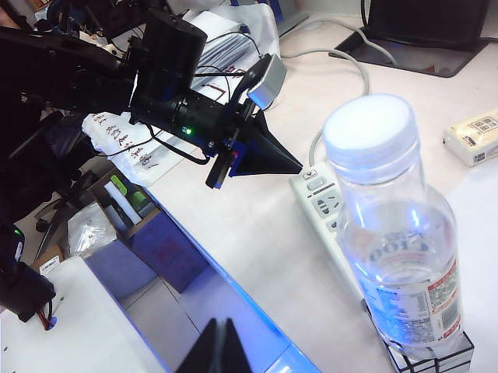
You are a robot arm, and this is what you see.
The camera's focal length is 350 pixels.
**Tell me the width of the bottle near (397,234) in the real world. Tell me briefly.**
6.1 centimeters wide.

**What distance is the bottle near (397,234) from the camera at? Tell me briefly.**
17.9 centimeters from the camera.

